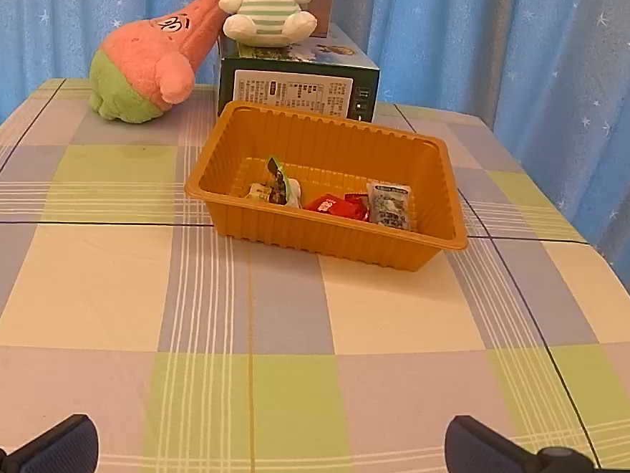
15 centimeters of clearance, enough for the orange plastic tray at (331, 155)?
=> Nope.
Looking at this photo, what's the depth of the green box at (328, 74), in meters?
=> I'd estimate 0.639 meters.
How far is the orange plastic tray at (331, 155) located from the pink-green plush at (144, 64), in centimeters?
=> 28.0 centimeters
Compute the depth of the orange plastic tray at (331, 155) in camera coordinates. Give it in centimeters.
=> Close to 64.6 centimeters.
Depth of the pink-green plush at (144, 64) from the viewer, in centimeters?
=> 66.1 centimeters, roughly.
